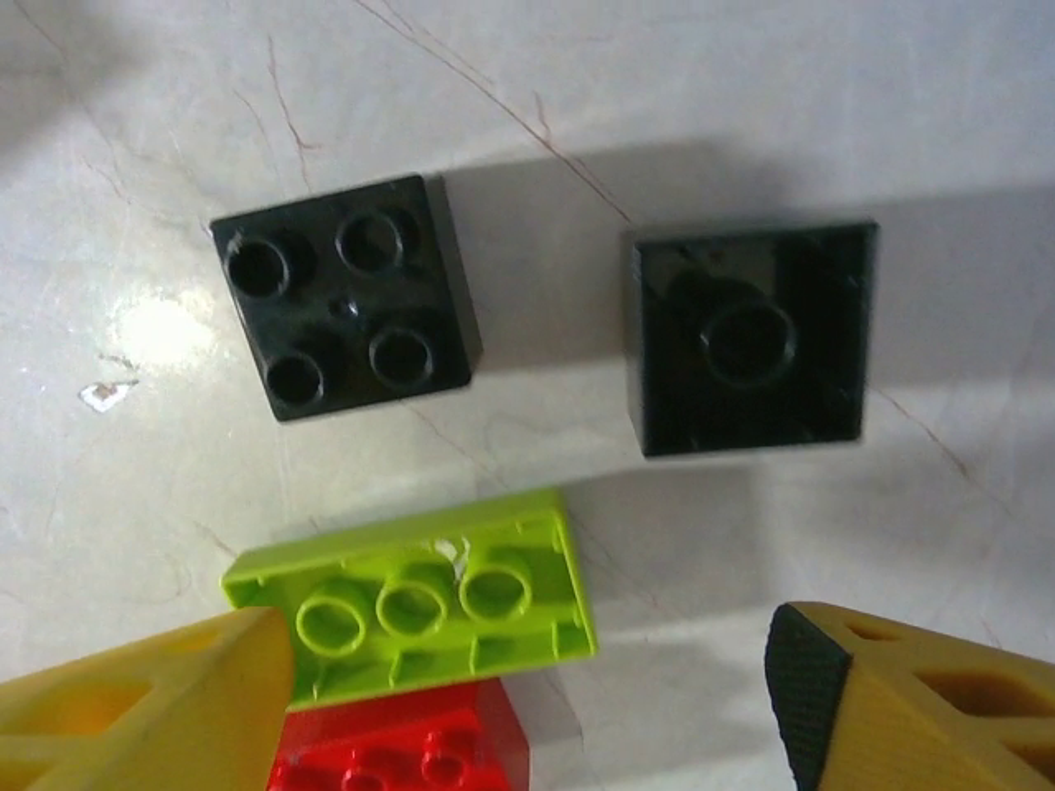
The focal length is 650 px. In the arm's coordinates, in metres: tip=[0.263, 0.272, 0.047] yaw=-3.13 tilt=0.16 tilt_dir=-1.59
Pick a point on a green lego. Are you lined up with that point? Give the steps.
Green lego: pixel (459, 594)
Where the gripper would land: (528, 547)
Gap right in the picture ≈ -0.013 m
Gap up in the picture ≈ -0.010 m
Picture right, in the arm's axes = (cos(yaw), sin(yaw)) = (cos(-3.13), sin(-3.13)) = (-1.000, -0.012)
Picture up, in the arm's axes = (-sin(yaw), cos(yaw)) = (0.012, -1.000)
Move = gap right · picture right + gap up · picture up = -0.013 · (-1.000, -0.012) + (-0.010) · (0.012, -1.000) = (0.013, 0.010) m
New position = tip + move = (0.263, 0.272) + (0.013, 0.010) = (0.276, 0.282) m
Length of the move = √(0.013² + 0.010²) = 0.016 m
Lined up (within 0.02 m)? 0.016 < 0.02, so yes
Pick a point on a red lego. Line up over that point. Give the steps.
Red lego: pixel (449, 737)
Where the gripper would land: (528, 547)
Gap right in the picture ≈ -0.015 m
Gap up in the picture ≈ -0.034 m
Picture right, in the arm's axes = (cos(yaw), sin(yaw)) = (cos(-3.13), sin(-3.13)) = (-1.000, -0.012)
Picture up, in the arm's axes = (-sin(yaw), cos(yaw)) = (0.012, -1.000)
Move = gap right · picture right + gap up · picture up = -0.015 · (-1.000, -0.012) + (-0.034) · (0.012, -1.000) = (0.015, 0.034) m
New position = tip + move = (0.263, 0.272) + (0.015, 0.034) = (0.278, 0.306) m
Length of the move = √(0.015² + 0.034²) = 0.037 m
Lined up already (within 0.02 m)? 0.037 ≥ 0.02, so no
